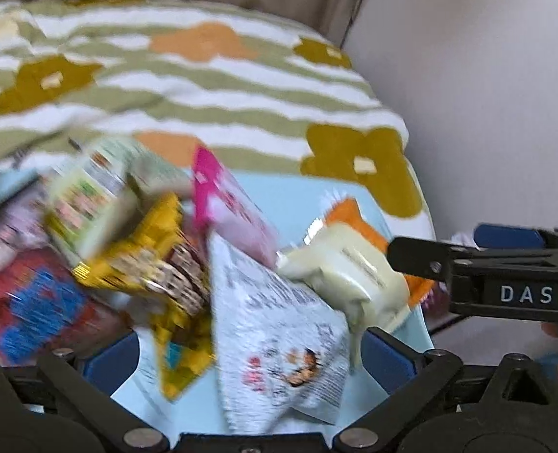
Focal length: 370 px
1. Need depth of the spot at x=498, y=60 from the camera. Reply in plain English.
Estimated at 0.687 meters.
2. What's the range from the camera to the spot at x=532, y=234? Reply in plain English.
Close to 0.195 meters.
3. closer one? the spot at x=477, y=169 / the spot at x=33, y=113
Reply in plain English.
the spot at x=33, y=113
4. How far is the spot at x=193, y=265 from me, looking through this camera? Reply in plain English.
The spot at x=193, y=265 sits about 0.203 meters away.
